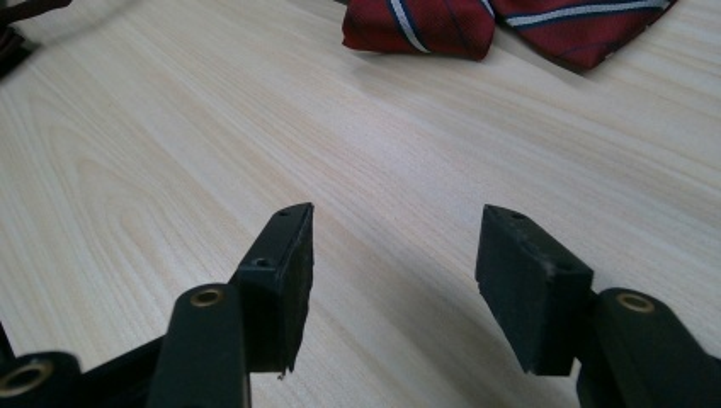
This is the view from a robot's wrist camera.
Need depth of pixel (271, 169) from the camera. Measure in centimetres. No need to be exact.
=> Roughly 17 cm.
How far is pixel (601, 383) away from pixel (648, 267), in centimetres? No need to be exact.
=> Roughly 7 cm.
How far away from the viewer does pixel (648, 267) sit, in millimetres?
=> Roughly 117 mm.
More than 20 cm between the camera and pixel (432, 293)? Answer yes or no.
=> No.
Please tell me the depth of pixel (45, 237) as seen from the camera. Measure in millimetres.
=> Roughly 185 mm.
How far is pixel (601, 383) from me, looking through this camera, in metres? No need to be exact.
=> Roughly 0.06 m.
